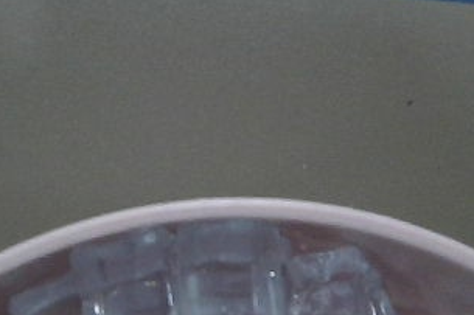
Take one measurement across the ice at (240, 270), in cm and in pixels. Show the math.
Physical span ≈ 2.6 cm
Opposite edges: (176, 269), (282, 271)
Span in the image = √((282 − 176)² + (271 − 269)²) = 106 px
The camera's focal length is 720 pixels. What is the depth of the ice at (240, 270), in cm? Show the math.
Depth = focal length × physical span ÷ span in the image = 720 × 2.6 ÷ 106 = 17.7 cm
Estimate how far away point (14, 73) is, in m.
0.226
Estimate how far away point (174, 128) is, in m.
0.228
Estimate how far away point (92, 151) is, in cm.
22.8
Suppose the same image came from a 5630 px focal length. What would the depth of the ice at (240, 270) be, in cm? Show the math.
Depth = focal length × physical span ÷ span in the image = 5630 × 2.6 ÷ 106 = 138.1 cm
